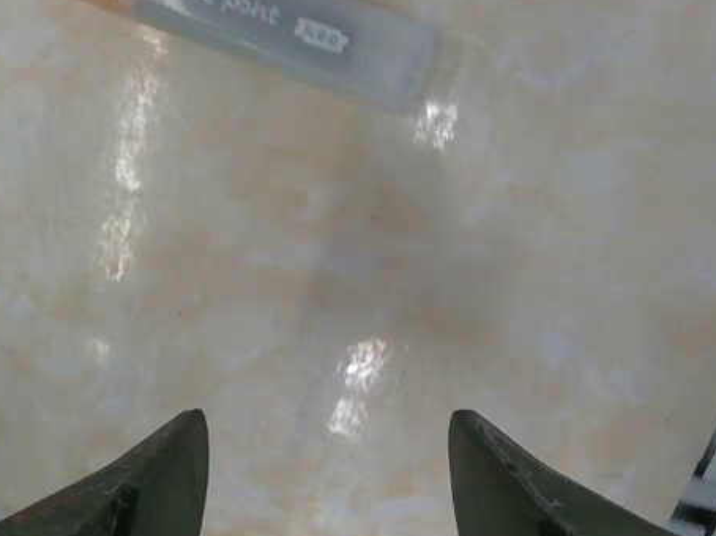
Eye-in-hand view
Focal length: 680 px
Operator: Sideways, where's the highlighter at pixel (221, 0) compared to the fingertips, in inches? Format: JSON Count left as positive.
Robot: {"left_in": 1.1}
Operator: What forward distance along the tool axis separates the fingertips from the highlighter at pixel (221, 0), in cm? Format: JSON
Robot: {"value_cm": 10.1}
